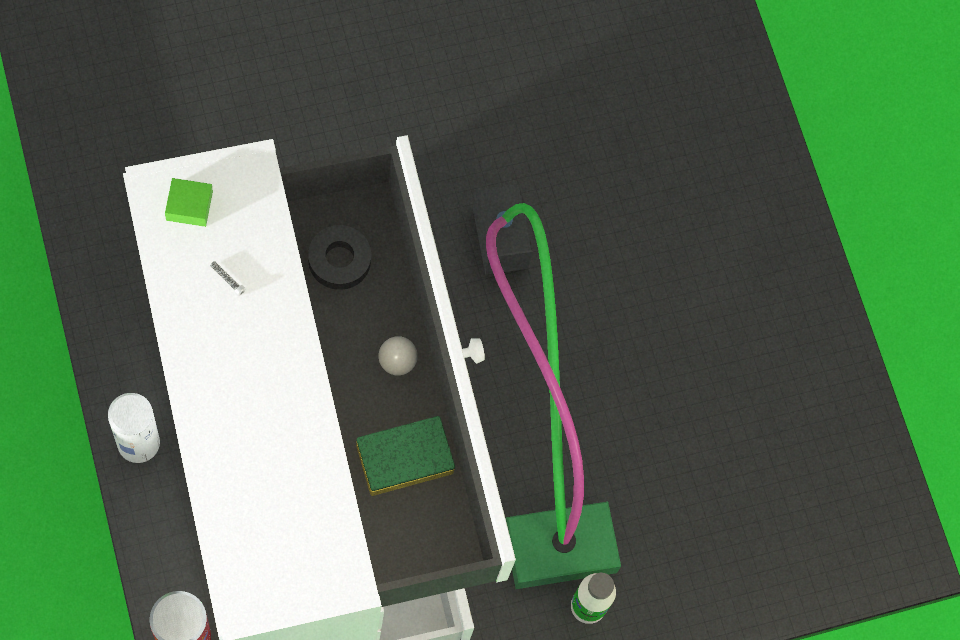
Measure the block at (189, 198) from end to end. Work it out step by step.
Physical size ≈ 4.7 cm
Edges: (185, 223), (192, 181)
Size in the image = √((192 − 185)² + (223 − 181)²) = 43 px
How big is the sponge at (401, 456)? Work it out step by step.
Physical size ≈ 9.6 cm
Edges: (362, 467), (448, 444)
Size in the image = √((448 − 362)² + (467 − 444)²) = 89 px
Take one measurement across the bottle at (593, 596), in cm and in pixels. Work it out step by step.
Physical size ≈ 4.4 cm
Edges: (578, 587), (609, 607)
Size in the image = √((609 − 578)² + (607 − 587)²) = 37 px
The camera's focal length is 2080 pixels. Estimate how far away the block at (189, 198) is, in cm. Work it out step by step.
Distance from the camera = focal length × physical size / size in the image = 2080 × 4.7 / 43 = 227.3 cm
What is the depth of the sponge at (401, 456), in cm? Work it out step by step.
Distance from the camera = focal length × physical size / size in the image = 2080 × 9.6 / 89 = 224.4 cm
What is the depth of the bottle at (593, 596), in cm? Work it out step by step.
Distance from the camera = focal length × physical size / size in the image = 2080 × 4.4 / 37 = 247.4 cm
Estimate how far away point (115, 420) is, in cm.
248.4
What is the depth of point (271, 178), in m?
2.233
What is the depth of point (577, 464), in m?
2.464
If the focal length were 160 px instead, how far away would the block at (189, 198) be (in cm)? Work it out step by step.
Distance from the camera = focal length × physical size / size in the image = 160 × 4.7 / 43 = 17.5 cm
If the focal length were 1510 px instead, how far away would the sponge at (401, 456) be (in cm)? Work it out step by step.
Distance from the camera = focal length × physical size / size in the image = 1510 × 9.6 / 89 = 162.9 cm
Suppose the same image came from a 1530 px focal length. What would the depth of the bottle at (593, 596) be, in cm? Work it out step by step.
Distance from the camera = focal length × physical size / size in the image = 1530 × 4.4 / 37 = 181.9 cm
